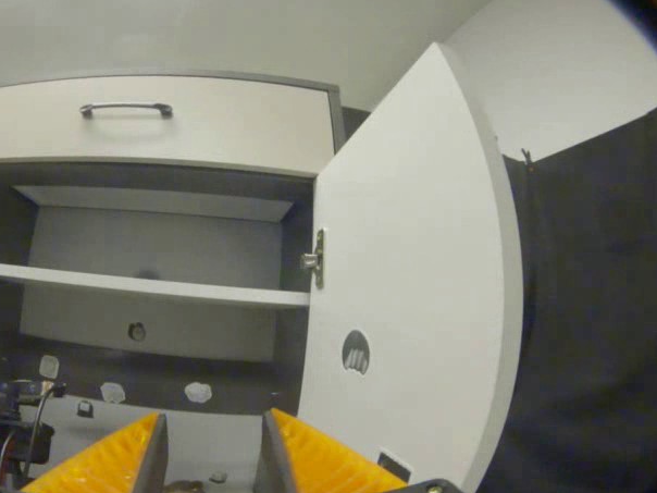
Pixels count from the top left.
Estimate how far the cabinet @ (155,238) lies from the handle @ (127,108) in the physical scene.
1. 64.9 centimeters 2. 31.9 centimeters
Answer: 2
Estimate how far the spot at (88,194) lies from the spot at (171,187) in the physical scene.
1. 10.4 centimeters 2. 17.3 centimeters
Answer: 2
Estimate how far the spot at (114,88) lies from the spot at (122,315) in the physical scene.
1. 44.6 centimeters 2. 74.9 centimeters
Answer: 1
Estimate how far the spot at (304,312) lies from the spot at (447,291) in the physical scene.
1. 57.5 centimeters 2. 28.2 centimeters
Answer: 2
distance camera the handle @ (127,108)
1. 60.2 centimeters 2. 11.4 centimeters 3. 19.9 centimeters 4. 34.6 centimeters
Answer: 4
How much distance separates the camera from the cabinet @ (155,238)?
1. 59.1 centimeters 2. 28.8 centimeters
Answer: 1
